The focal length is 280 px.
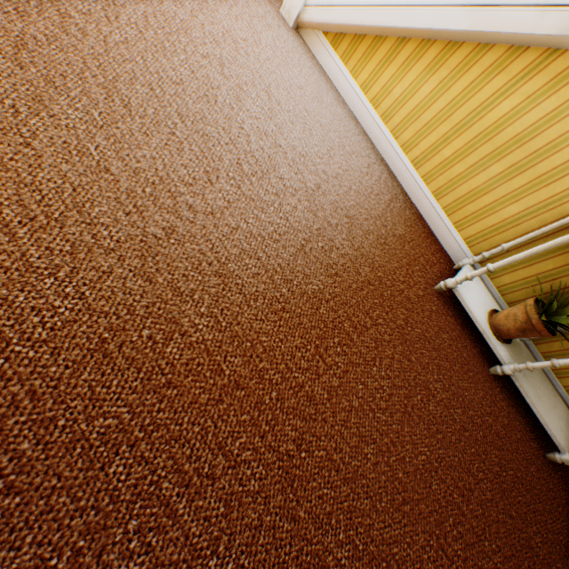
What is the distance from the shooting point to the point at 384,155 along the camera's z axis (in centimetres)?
259

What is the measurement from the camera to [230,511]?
1.02 meters

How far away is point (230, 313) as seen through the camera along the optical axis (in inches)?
51.1

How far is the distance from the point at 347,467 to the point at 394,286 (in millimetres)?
1168

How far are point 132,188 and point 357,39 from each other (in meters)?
2.35

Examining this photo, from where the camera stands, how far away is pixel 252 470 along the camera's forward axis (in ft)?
3.61

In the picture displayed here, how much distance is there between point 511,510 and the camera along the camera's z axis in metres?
1.75

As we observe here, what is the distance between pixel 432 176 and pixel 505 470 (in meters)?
2.20

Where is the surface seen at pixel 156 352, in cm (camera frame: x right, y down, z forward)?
(-49, 26, 108)

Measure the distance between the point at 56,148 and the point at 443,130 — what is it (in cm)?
250

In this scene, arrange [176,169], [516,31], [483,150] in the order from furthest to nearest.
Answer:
[483,150] → [516,31] → [176,169]

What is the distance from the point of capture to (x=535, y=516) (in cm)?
184

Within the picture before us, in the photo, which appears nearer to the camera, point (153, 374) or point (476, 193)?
point (153, 374)

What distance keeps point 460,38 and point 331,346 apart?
2.26 meters

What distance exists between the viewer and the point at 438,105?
7.15 ft

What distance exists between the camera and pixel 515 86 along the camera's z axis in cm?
186

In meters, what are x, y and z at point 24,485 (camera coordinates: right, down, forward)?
(-0.73, 0.56, 0.80)

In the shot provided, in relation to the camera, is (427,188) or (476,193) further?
(427,188)

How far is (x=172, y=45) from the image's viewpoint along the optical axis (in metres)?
1.76

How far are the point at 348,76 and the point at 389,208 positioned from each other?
128 cm

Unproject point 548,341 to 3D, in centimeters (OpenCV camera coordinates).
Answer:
(213, 46, 229)

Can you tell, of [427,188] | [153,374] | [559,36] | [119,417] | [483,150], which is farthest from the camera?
[427,188]

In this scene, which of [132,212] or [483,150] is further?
[483,150]
